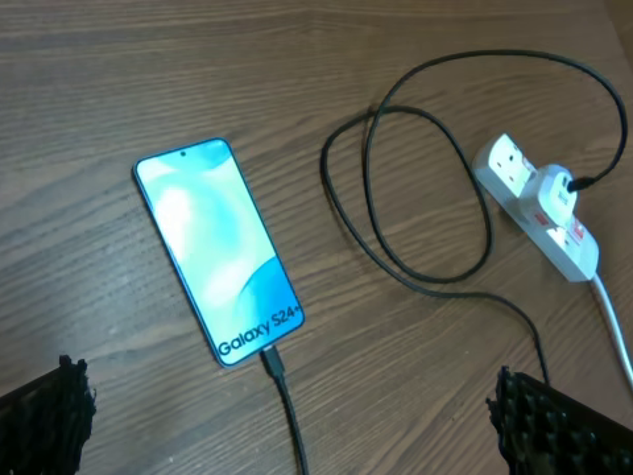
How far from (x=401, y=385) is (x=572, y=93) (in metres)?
0.53

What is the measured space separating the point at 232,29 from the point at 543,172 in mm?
354

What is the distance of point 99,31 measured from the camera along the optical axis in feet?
0.99

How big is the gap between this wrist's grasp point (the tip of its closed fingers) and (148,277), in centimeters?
22.0

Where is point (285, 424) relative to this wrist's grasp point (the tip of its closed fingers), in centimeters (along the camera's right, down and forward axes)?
(-1.8, 10.4, 22.0)

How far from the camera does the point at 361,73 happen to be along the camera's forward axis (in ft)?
1.40

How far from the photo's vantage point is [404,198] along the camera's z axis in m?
0.42

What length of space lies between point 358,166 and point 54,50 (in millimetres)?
255

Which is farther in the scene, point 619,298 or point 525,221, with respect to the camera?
point 619,298

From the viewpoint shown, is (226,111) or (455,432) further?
(455,432)

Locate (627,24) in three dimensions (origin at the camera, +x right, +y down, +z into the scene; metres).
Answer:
(0.533, -0.366, 0.757)

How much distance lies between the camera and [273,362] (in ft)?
1.03

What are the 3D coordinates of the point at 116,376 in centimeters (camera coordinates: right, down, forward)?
(-12.7, 8.8, 26.4)

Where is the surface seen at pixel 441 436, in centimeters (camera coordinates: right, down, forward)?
(11.2, 17.9, 38.9)

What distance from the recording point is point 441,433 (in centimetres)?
38.9

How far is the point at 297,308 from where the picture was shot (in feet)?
1.08

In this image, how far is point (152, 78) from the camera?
0.32 metres

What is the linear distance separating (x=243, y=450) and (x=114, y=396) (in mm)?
97

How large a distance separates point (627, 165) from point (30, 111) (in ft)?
2.58

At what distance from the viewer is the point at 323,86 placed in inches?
15.68

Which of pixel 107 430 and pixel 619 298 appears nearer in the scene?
pixel 107 430

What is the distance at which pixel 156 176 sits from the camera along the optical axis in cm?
29.4

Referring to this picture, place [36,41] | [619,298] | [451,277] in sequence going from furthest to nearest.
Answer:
[619,298] → [451,277] → [36,41]

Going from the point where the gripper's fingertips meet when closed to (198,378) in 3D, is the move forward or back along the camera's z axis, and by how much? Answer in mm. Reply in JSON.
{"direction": "forward", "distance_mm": 195}

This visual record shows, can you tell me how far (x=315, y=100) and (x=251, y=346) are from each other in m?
0.22

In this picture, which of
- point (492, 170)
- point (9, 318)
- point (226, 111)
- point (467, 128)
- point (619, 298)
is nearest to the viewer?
point (9, 318)

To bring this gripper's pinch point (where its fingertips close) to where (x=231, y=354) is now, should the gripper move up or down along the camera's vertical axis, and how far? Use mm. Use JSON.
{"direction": "down", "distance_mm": 48}
